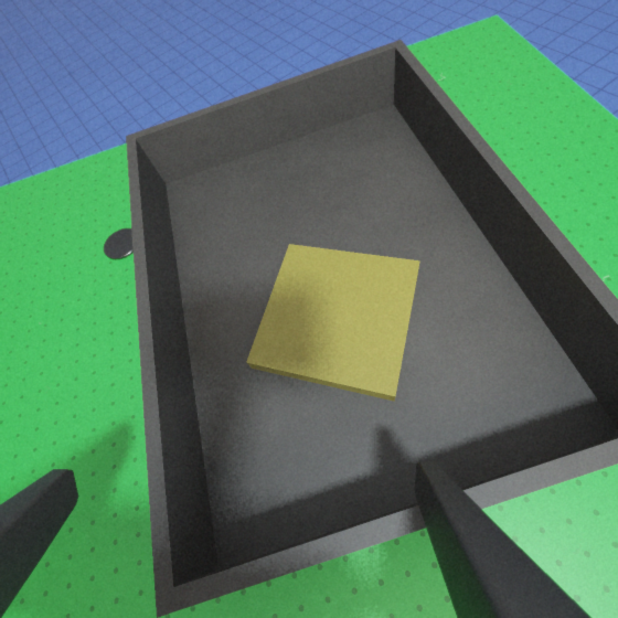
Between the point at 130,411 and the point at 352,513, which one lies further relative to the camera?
the point at 130,411

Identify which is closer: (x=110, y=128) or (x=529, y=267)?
(x=529, y=267)

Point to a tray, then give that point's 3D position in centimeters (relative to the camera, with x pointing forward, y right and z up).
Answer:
(469, 349), at (16.1, 6.9, -1.7)

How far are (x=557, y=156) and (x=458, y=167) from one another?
0.065 m

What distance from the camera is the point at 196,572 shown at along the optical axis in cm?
12.4

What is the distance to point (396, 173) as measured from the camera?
21.5 cm

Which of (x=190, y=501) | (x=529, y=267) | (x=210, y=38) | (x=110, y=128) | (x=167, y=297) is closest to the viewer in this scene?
(x=190, y=501)

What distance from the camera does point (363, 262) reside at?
0.181 m

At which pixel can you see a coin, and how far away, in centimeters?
[118, 244], 22.8 centimeters

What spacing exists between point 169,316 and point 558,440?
16.9 centimetres

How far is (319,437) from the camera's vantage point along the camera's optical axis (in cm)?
15.5

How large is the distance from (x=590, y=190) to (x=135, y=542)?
26.8cm

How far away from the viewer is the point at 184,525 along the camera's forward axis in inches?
4.98

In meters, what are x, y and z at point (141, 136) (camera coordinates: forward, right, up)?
(0.214, -0.096, 0.099)

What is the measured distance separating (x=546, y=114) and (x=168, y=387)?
0.839 feet

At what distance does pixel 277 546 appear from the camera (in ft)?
0.458

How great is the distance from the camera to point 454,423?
0.149 metres

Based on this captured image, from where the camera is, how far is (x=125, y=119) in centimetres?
29.5

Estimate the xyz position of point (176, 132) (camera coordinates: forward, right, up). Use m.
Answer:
(0.218, -0.078, 0.103)

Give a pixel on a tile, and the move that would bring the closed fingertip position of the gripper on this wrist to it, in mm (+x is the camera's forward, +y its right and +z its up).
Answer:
(338, 320), offset (63, 31, 44)
